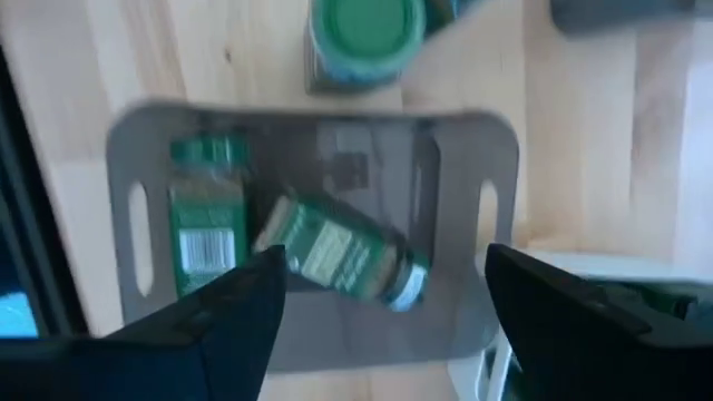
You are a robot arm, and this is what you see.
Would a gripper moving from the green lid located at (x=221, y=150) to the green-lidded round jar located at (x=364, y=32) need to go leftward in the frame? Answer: no
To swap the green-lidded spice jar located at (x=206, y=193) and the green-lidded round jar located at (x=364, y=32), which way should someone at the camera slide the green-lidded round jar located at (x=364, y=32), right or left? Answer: left
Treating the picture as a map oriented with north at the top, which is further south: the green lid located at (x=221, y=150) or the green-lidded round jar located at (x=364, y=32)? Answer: the green lid
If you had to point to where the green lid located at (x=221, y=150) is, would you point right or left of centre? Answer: left
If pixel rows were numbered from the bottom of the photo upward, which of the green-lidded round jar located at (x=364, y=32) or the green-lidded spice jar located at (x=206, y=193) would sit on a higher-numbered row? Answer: the green-lidded round jar
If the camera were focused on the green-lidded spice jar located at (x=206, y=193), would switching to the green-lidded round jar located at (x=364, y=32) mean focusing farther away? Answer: no
